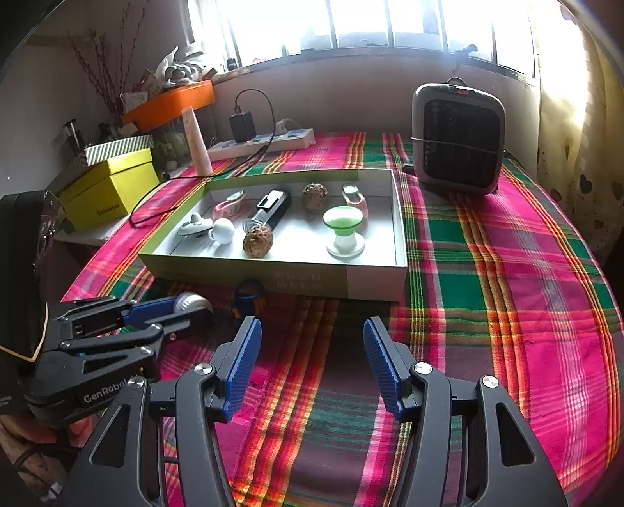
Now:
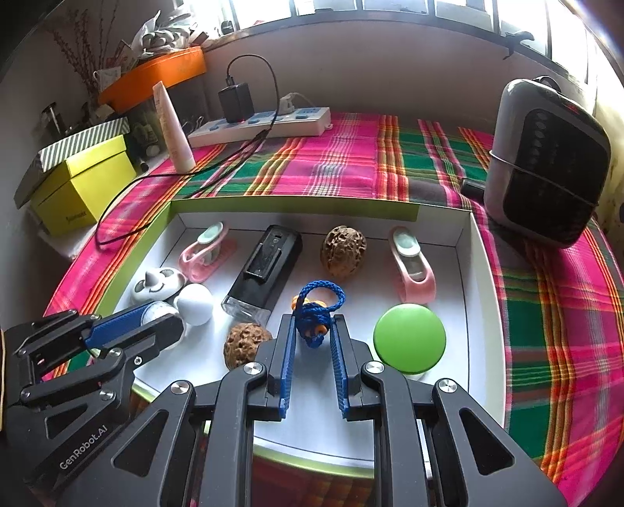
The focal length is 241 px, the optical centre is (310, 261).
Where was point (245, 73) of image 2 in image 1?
[249, 104]
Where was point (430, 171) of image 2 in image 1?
[382, 162]
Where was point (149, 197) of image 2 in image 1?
[177, 193]
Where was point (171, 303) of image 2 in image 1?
[207, 234]
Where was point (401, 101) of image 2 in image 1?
[371, 120]
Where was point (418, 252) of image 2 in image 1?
[356, 191]
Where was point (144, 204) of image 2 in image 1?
[174, 197]
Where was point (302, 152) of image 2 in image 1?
[292, 159]
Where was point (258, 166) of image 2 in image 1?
[262, 168]
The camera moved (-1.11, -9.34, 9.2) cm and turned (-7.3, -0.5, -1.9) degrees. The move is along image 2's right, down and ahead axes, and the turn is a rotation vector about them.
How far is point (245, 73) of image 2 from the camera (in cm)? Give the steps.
Match in image 1: (249, 104)
Lens distortion: too large to triangulate
Depth by eye ~ 40.3 cm
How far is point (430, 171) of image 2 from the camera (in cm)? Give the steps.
Match in image 1: (382, 162)
Lens distortion: too large to triangulate
Depth by eye ~ 22.5 cm
